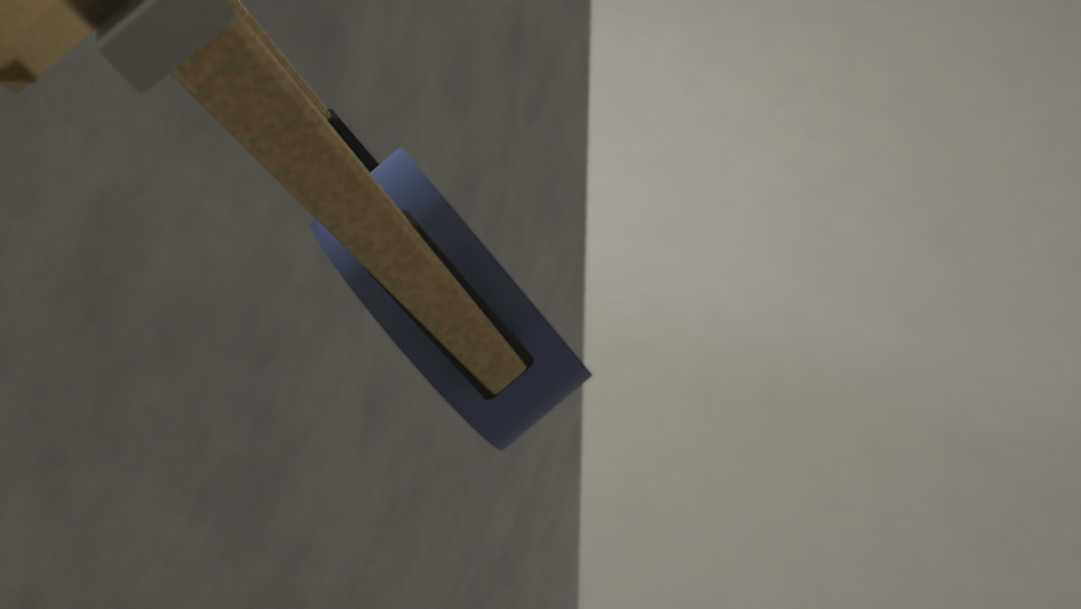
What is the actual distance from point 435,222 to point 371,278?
0.012 meters

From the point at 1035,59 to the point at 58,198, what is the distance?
2.058 meters

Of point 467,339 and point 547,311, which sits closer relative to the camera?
point 467,339

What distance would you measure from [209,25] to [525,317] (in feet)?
0.263

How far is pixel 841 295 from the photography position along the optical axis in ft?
5.453

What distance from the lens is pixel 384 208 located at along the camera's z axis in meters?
0.152

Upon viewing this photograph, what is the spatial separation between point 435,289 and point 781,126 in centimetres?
187.1

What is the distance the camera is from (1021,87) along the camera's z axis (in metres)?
2.048

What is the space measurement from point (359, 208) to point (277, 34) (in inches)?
11.98

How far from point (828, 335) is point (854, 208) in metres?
0.283

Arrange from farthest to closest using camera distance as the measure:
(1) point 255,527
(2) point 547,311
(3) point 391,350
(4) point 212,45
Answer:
(2) point 547,311, (3) point 391,350, (1) point 255,527, (4) point 212,45

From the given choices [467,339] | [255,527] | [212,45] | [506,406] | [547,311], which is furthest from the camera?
[547,311]

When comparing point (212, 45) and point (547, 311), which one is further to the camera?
point (547, 311)

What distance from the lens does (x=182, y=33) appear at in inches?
4.32

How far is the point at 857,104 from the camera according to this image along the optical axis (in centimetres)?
201.3

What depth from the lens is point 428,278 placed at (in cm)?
16.0

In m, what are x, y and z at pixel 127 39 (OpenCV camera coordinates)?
(-0.036, -0.023, 0.108)

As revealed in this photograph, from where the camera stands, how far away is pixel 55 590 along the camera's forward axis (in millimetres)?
395

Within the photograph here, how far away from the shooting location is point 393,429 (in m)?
0.626

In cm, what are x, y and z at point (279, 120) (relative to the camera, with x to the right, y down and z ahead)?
(-3.0, -2.1, 14.1)

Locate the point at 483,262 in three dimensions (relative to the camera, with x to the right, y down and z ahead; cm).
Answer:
(-0.8, -0.6, 17.9)

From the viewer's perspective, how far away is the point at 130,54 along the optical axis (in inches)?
4.29

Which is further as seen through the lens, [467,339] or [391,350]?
[391,350]
